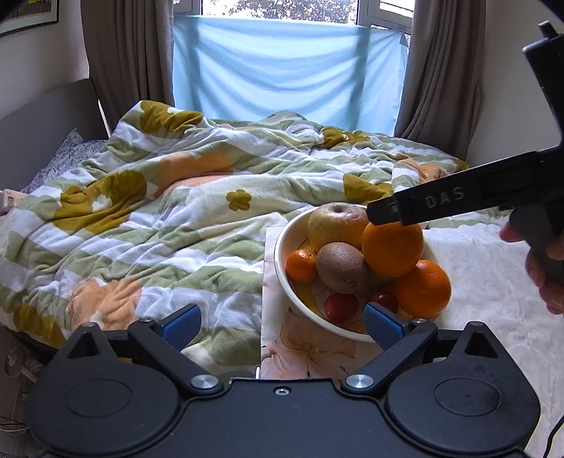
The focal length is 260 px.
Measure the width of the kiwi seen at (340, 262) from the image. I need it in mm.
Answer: 46 mm
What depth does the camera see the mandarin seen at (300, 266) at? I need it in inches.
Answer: 10 in
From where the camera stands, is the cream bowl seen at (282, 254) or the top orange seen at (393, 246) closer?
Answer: The top orange
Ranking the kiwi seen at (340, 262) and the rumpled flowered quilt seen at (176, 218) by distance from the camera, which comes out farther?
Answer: The rumpled flowered quilt
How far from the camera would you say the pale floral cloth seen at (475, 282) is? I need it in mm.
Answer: 288 mm
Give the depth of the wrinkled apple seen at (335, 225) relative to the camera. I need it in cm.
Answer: 26 cm
